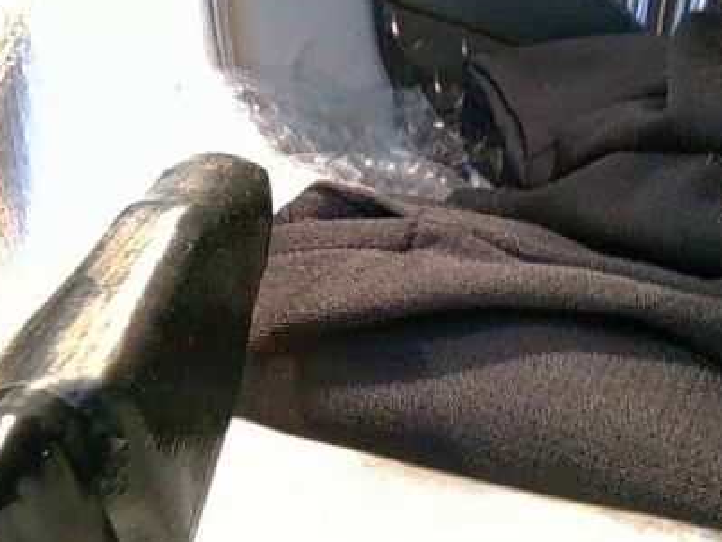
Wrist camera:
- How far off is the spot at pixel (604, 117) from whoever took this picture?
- 151 millimetres
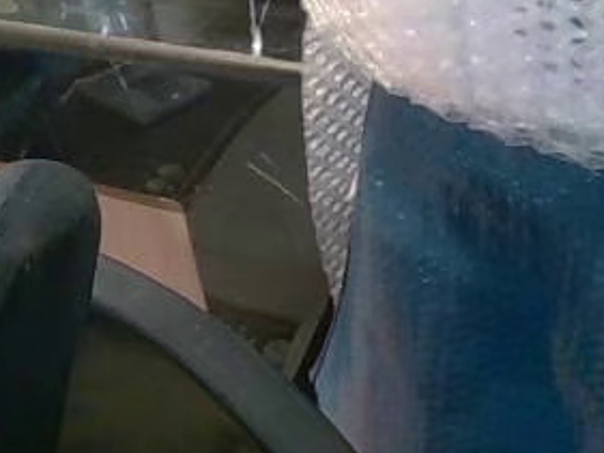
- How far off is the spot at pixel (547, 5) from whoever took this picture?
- 157 millimetres
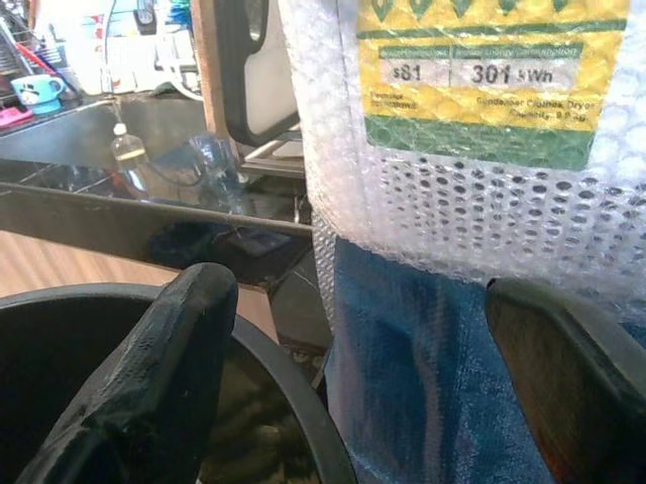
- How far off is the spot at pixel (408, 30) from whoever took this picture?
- 131 millimetres
